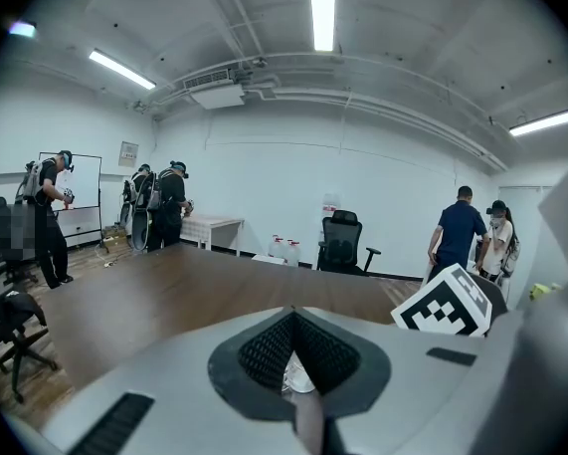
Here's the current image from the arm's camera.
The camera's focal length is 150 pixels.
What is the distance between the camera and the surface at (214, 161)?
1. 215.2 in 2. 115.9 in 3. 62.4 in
2
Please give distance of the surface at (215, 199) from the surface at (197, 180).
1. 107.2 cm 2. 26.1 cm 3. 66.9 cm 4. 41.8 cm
3
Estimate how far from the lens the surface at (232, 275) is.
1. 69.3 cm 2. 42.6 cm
1
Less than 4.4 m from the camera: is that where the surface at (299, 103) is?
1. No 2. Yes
2
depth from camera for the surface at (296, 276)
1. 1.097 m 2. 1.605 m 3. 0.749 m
3
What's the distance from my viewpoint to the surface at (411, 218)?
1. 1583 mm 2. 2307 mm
2
